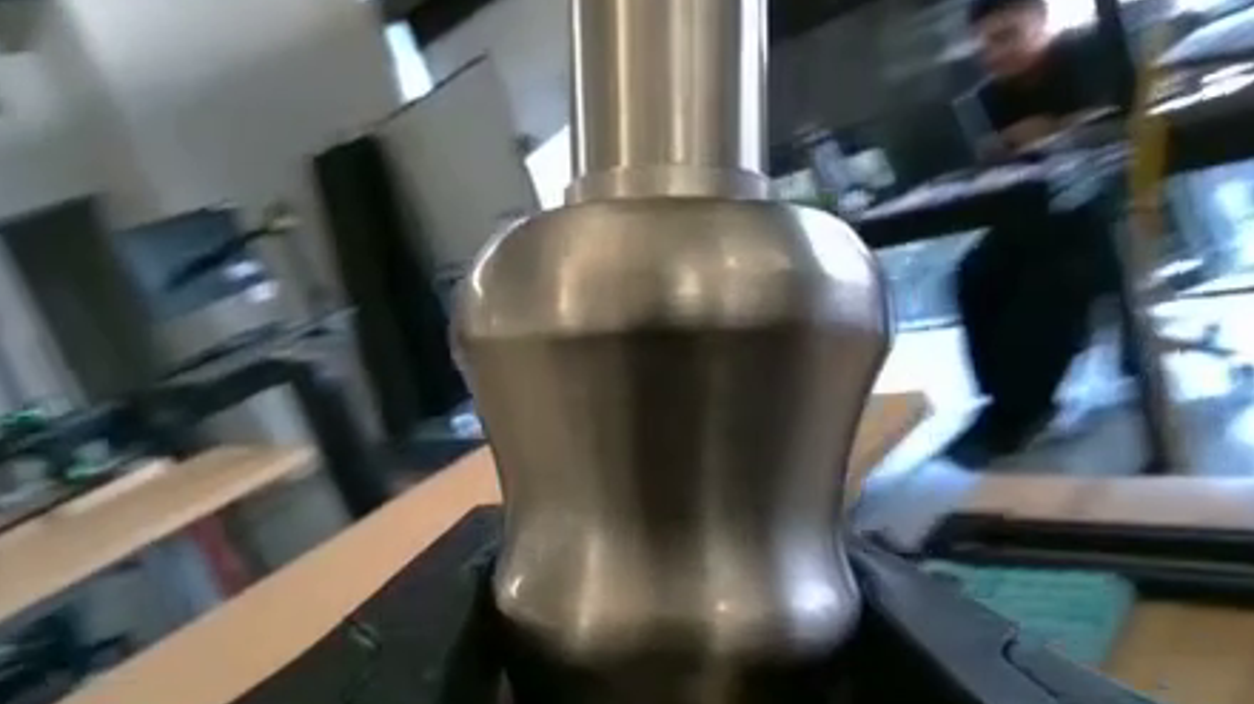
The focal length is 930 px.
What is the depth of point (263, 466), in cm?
227.8
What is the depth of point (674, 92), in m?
0.075
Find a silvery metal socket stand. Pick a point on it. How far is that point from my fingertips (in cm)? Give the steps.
Where the fingertips would meet: at (658, 551), depth ≈ 11.0 cm
Silvery metal socket stand: at (674, 306), depth ≈ 7.1 cm
Forward = object depth − fingertip depth = 7.1 − 11.0 = -3.9 cm
Right of the fingertips ≈ -0.2 cm
Down from the fingertips ≈ -2.5 cm
Distance = √(forward² + right² + down²) = √((-3.9)² + (-0.2)² + (-2.5)²) = 4.6 cm
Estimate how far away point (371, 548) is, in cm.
117.0
